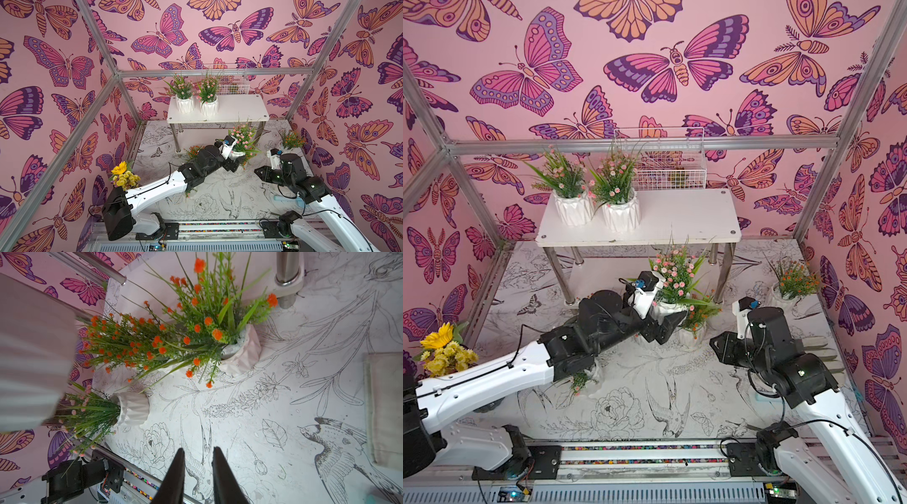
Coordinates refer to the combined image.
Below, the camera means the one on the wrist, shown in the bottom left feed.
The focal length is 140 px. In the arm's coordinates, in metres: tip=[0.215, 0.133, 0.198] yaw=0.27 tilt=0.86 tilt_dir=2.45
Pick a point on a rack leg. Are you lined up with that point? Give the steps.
Rack leg: at (285, 274)
Where the gripper would land, going straight down: (258, 426)
Error right in the picture ~ 0.064 m
Error up in the picture ~ 0.192 m
Picture right, in the arm's axes = (cos(yaw), sin(yaw)) = (cos(0.27), sin(0.27)) = (0.964, 0.267)
Picture up, in the arm's axes = (-sin(yaw), cos(yaw)) = (-0.267, 0.964)
Move = error right * picture right + error up * picture up = 0.064 * (0.964, 0.267) + 0.192 * (-0.267, 0.964) = (0.010, 0.202) m
Target = tip + move = (0.215, 0.133) + (0.010, 0.202) = (0.225, 0.335) m
Distance to move = sqrt(0.010**2 + 0.202**2) = 0.202 m
Lined up (within 0.02 m)? 0.202 >= 0.02, so no
